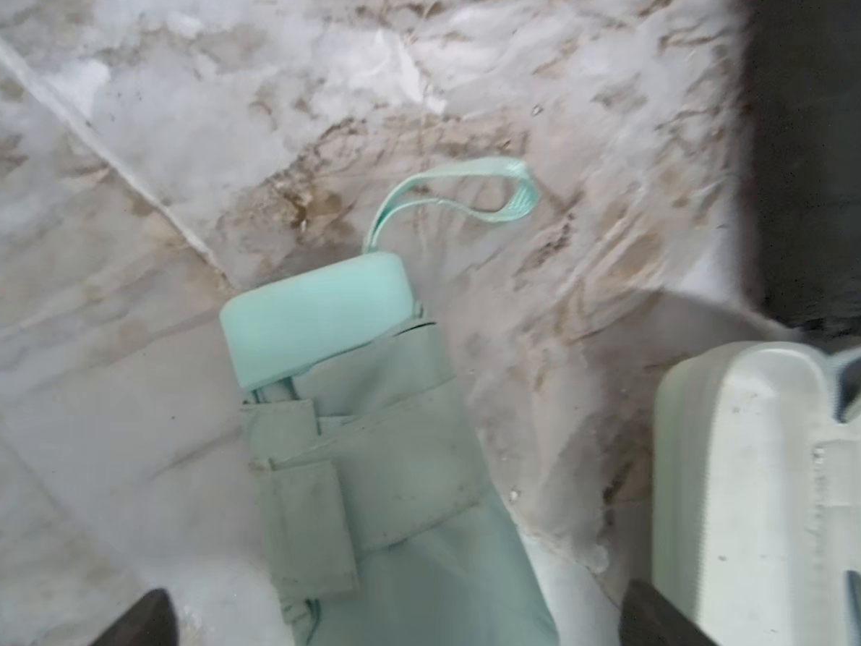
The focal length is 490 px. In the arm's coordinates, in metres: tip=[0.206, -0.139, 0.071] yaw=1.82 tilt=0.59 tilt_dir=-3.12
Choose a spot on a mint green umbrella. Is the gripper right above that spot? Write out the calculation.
Mint green umbrella: at (392, 484)
Where the gripper would land: (389, 568)
Gap right in the picture ≈ 0.002 m
Gap up in the picture ≈ 0.018 m
Picture right, in the arm's axes = (cos(yaw), sin(yaw)) = (cos(1.82), sin(1.82)) = (-0.247, 0.969)
Picture up, in the arm's axes = (-sin(yaw), cos(yaw)) = (-0.969, -0.247)
Move = gap right × picture right + gap up × picture up = 0.002 × (-0.247, 0.969) + 0.018 × (-0.969, -0.247) = (-0.018, -0.003) m
Goal = tip + move = (0.206, -0.139) + (-0.018, -0.003) = (0.188, -0.142) m
Distance to move = √((-0.018)² + (-0.003)²) = 0.018 m
Lined up (within 0.02 m)? 0.018 < 0.02, so yes
